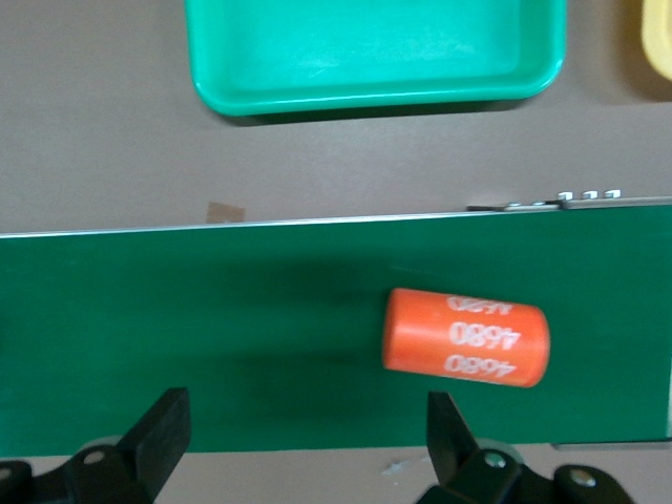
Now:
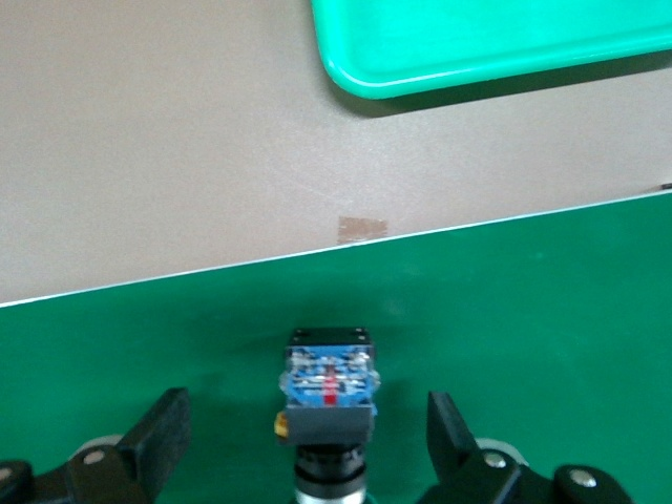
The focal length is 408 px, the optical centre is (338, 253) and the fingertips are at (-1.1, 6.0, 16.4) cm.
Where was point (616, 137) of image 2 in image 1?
[436, 163]
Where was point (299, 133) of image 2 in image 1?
[178, 133]
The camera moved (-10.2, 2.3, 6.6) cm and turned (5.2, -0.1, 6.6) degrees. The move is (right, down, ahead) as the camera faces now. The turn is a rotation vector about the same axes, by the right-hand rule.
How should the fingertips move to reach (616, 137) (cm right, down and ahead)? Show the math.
Match in image 1: (436, 163)
Lens distortion: small
Without the rotation = (436, 163) rotated by (-5.2, 0.1, -6.6) degrees = (426, 191)
Parallax in x = 426 - 616 = -190 px
Pixels from centre = 426 - 338 = 88 px
Depth = (focal length * move right - pixels from centre * move ahead) / parallax = (408 * (-10.2) - 88 * 6.6) / (-190) = (-4161.6 - 580.8) / (-190) = -4742.4 / (-190) = 25.0 cm
Right of the camera ~ 17.3 cm
Down from the camera ~ -7.2 cm
Offset = (right, down, depth) - fingertips = (17.3, -7.2, 25.0) - (-1.1, 6.0, 16.4) = (18.4, -13.2, 8.6) cm
Between the fingers? no
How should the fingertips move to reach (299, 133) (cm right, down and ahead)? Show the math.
Match in image 1: (178, 133)
Lens distortion: small
Without the rotation = (178, 133) rotated by (-5.2, 0.1, -6.6) degrees = (172, 191)
Parallax in x = 172 - 299 = -127 px
Pixels from centre = 172 - 338 = -166 px
Depth = (focal length * move right - pixels from centre * move ahead) / parallax = (408 * (-10.2) - (-166) * 6.6) / (-127) = (-4161.6 - (-1095.6)) / (-127) = -3066 / (-127) = 24.1 cm
Right of the camera = (x - centre x) * depth / focal length = (299 - 338) * 24.1 / 408 = -2.3 cm
Down from the camera = (y - centre y) * depth / focal length = (133 - 253) * 24.1 / 408 = -7.1 cm
Offset = (right, down, depth) - fingertips = (-2.3, -7.1, 24.1) - (-1.1, 6.0, 16.4) = (-1.2, -13.1, 7.7) cm
Between the fingers? no
